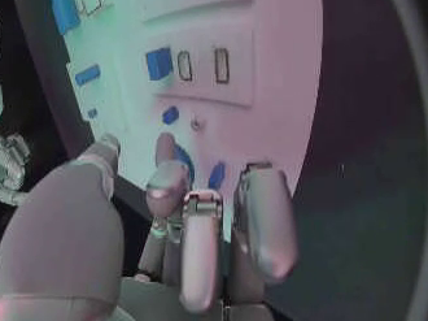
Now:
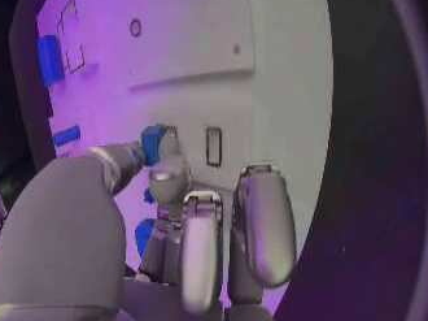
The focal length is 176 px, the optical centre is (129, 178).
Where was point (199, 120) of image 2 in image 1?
[207, 43]
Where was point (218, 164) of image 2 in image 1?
[226, 81]
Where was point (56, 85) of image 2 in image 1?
[71, 31]
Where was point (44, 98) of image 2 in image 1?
[59, 46]
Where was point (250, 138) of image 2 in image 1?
[253, 57]
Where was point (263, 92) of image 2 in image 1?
[262, 18]
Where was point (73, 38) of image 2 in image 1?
out of view
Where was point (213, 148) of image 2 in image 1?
[221, 67]
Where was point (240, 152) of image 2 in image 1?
[245, 71]
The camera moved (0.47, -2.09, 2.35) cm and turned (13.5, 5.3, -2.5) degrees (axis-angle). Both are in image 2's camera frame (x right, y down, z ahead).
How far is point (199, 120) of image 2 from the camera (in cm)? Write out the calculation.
In image 1: (207, 43)
Lens distortion: too large to triangulate
Depth ≈ 11.9 cm
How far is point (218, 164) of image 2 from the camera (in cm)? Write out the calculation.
In image 1: (226, 81)
Lens distortion: too large to triangulate
Depth ≈ 11.8 cm
